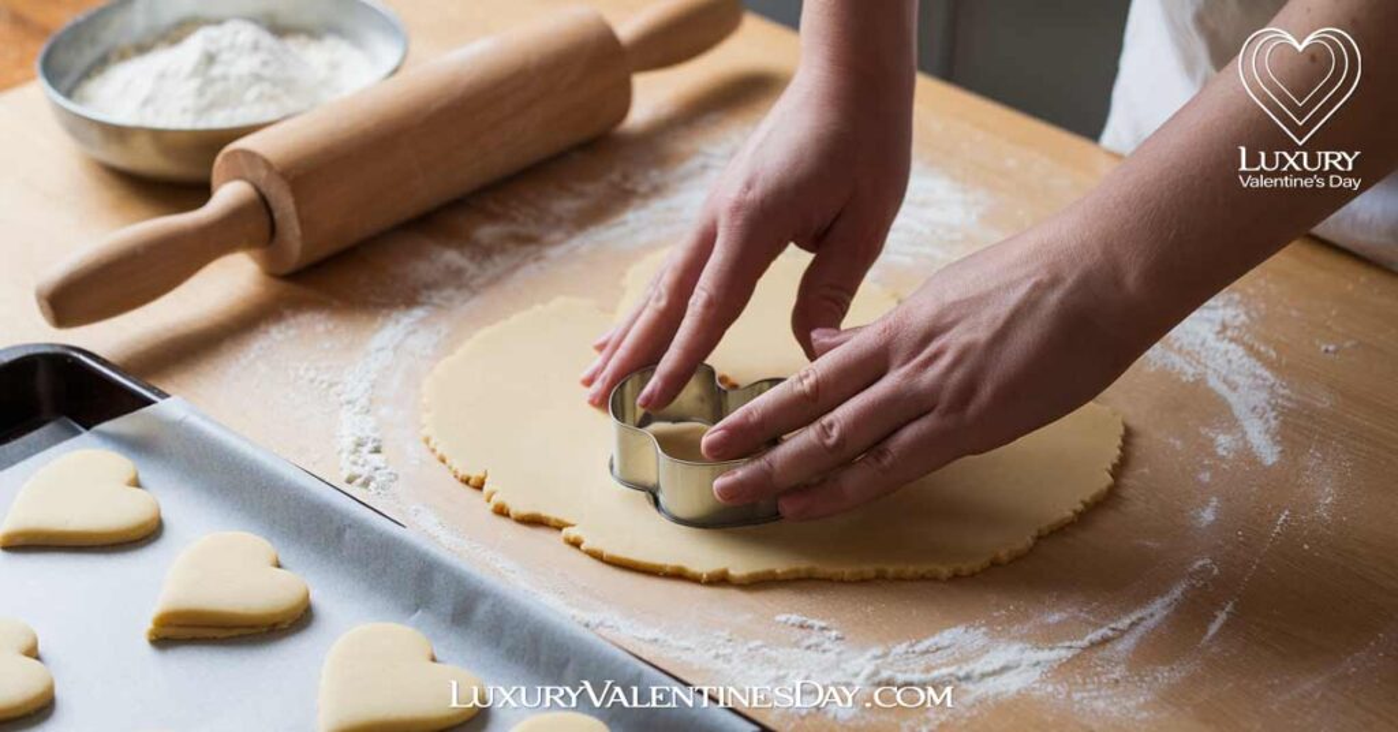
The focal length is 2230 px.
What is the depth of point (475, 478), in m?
0.958
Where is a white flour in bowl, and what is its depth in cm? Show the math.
Location: (224, 77)
Endpoints: (73, 92), (369, 63)
Apparent size = sqrt((369 - 73)^2 + (92 - 63)^2) = 297 px
Real size ≈ 15.8 cm
Distance = focal length * real size / apparent size = 2230 * 15.8 / 297 = 118.6 cm
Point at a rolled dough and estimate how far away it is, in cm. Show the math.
Location: (575, 495)
Endpoints: (423, 410), (1095, 500)
Apparent size = sqrt((1095 - 423)^2 + (500 - 410)^2) = 678 px
Real size ≈ 29.1 cm
Distance = focal length * real size / apparent size = 2230 * 29.1 / 678 = 95.7 cm
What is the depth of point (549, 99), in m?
1.180
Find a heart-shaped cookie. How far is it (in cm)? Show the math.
Location: (228, 592)
Endpoints: (157, 604), (302, 579)
Apparent size = sqrt((302 - 157)^2 + (604 - 579)^2) = 147 px
Real size ≈ 5.7 cm
Distance = focal length * real size / apparent size = 2230 * 5.7 / 147 = 86.5 cm
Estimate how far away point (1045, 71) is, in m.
1.533
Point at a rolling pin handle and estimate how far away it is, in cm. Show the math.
Location: (153, 257)
Endpoints: (41, 310), (265, 206)
Apparent size = sqrt((265 - 41)^2 + (310 - 206)^2) = 247 px
Real size ≈ 11.6 cm
Distance = focal length * real size / apparent size = 2230 * 11.6 / 247 = 104.7 cm
